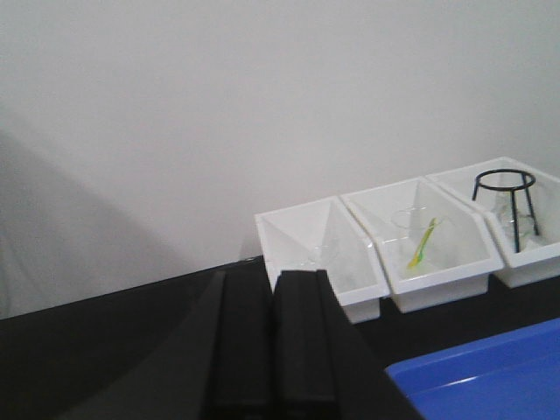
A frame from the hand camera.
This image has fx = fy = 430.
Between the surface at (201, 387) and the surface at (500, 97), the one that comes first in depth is the surface at (201, 387).
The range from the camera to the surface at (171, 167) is 30.7 inches.
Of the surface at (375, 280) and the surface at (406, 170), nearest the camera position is the surface at (375, 280).
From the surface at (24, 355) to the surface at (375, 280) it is 22.5 inches.
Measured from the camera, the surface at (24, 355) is 28.0 inches away.
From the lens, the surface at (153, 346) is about 26.3 inches away.
